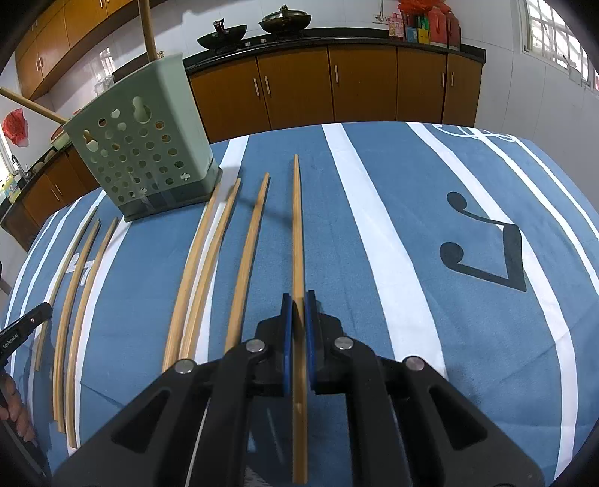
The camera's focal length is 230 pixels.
- Hey, which is nearer the camera, pixel (384, 88) or the green holder @ (142, 150)?
- That's the green holder @ (142, 150).
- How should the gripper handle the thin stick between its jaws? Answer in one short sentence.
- Grip it gently but firmly so that it doesn't slip or snap.
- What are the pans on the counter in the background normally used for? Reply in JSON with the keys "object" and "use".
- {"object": "pans", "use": "cooking food"}
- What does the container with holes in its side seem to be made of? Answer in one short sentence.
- It seems to be made of plastic.
